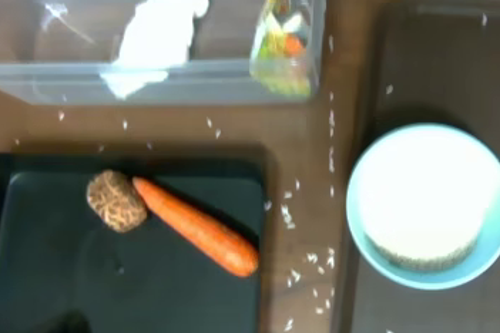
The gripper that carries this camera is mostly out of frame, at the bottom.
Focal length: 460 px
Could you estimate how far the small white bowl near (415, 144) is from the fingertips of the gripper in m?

The small white bowl is 0.284 meters away.

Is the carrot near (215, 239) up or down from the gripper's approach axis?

In the gripper frame, pointing straight at the carrot near (215, 239) requires the gripper to move down.

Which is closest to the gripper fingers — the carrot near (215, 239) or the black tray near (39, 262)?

The nearer one: the carrot.

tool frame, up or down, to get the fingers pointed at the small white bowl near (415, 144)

The gripper should go down.

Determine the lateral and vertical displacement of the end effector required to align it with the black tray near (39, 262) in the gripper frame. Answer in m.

The gripper should go 0.245 meters left and 0.187 meters down.

